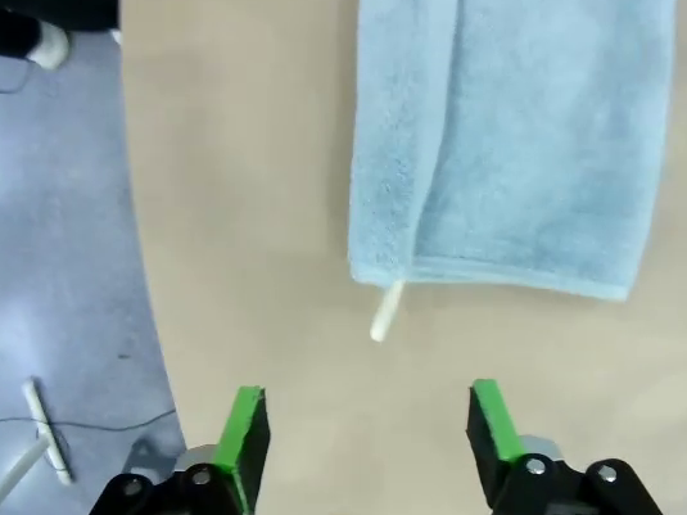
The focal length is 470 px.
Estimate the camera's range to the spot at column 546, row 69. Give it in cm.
19.2cm.
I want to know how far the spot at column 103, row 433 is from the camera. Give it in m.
1.463m.
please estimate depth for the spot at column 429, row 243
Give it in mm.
225mm.
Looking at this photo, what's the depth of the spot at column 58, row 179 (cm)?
118.1cm.
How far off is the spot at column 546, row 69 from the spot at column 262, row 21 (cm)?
13.5cm.
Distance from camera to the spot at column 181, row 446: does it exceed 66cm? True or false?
True.
